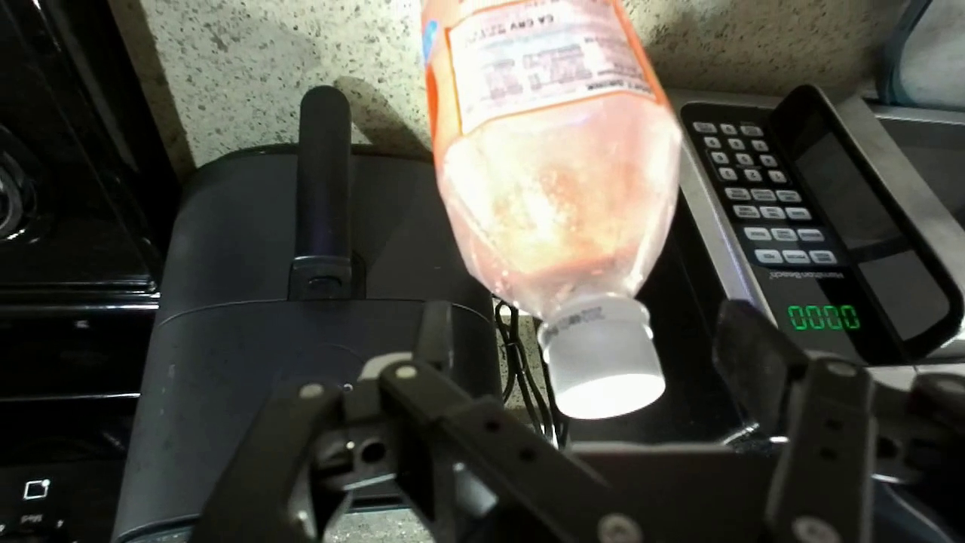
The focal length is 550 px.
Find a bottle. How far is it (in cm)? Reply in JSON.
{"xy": [554, 127], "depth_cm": 15.8}
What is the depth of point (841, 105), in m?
0.378
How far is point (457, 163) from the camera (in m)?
0.167
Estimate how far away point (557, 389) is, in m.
0.156
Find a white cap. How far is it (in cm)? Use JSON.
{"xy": [608, 381], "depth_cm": 14.9}
